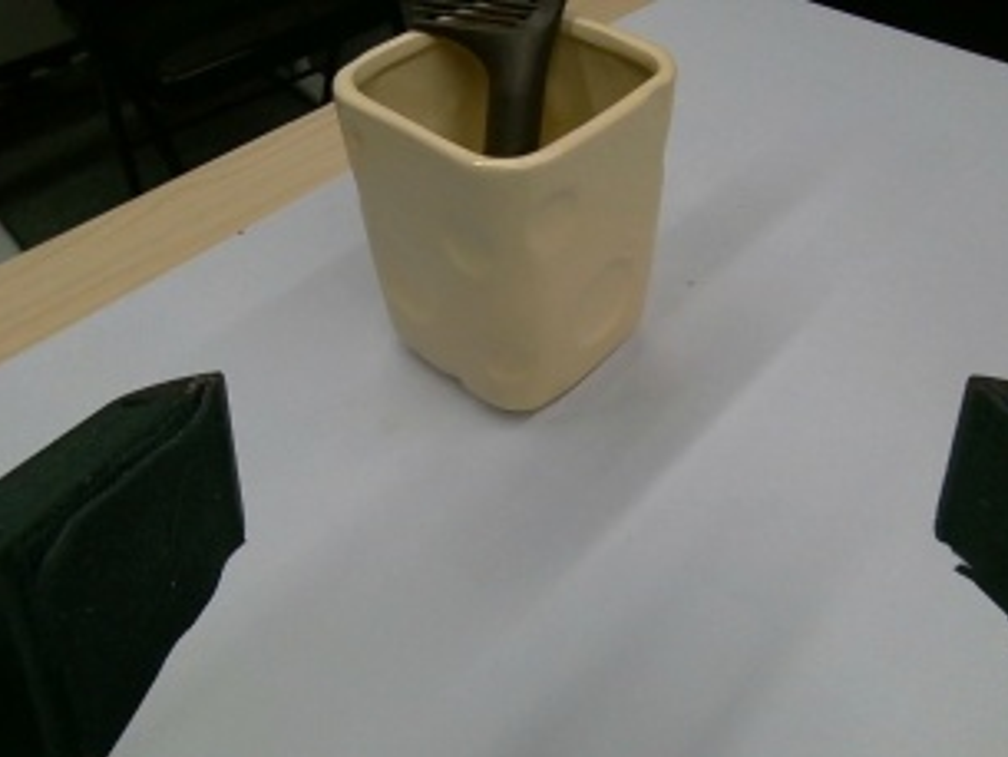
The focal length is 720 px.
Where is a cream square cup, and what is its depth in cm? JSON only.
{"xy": [510, 239], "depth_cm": 19.7}
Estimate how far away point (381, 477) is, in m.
0.253
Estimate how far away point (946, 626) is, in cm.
21.6
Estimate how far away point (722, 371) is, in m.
0.280
